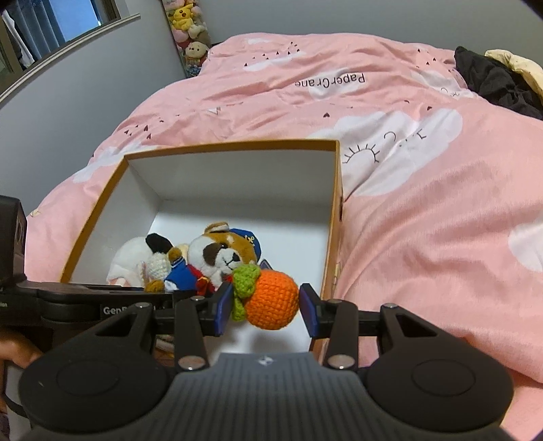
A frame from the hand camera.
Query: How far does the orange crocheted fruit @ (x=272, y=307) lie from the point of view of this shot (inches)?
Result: 5.2 in.
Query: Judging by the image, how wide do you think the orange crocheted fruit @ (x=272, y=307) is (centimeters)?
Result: 2.6 cm.
